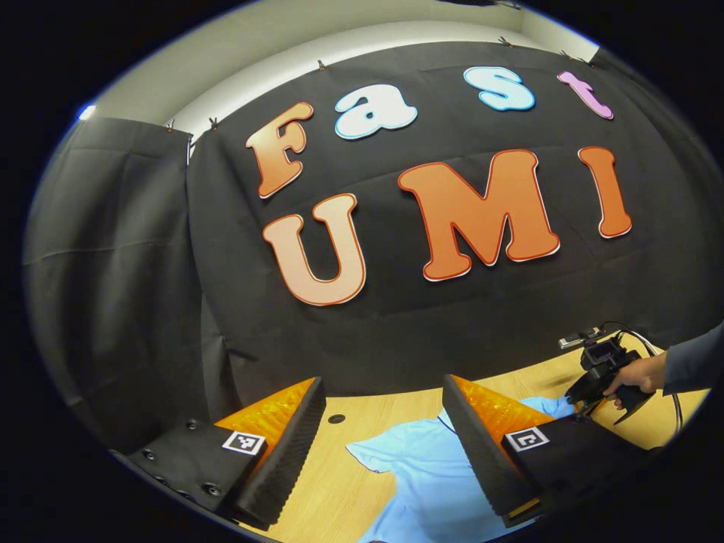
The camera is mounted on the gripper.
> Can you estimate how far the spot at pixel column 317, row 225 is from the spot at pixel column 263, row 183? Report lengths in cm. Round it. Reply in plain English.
The vector from the spot at pixel column 263, row 183 to the spot at pixel column 317, row 225 has a length of 28 cm.
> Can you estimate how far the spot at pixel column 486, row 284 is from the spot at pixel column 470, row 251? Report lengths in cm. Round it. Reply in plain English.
The vector from the spot at pixel column 470, row 251 to the spot at pixel column 486, row 284 has a length of 11 cm.
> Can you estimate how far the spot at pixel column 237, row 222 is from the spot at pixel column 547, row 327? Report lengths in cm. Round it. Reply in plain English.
The vector from the spot at pixel column 547, row 327 to the spot at pixel column 237, row 222 has a length of 106 cm.
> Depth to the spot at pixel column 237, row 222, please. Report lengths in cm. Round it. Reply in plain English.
The distance from the camera to the spot at pixel column 237, row 222 is 75 cm.
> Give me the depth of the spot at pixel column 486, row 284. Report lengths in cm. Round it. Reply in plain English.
The spot at pixel column 486, row 284 lies at roughly 56 cm from the camera.
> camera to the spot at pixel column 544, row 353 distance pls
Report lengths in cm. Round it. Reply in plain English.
The camera depth at the spot at pixel column 544, row 353 is 54 cm.
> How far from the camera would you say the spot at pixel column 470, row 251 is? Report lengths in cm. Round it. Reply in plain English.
The spot at pixel column 470, row 251 is at a depth of 56 cm.
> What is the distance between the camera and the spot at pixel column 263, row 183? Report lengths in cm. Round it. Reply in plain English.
Along the camera's viewing axis, the spot at pixel column 263, row 183 is 71 cm out.
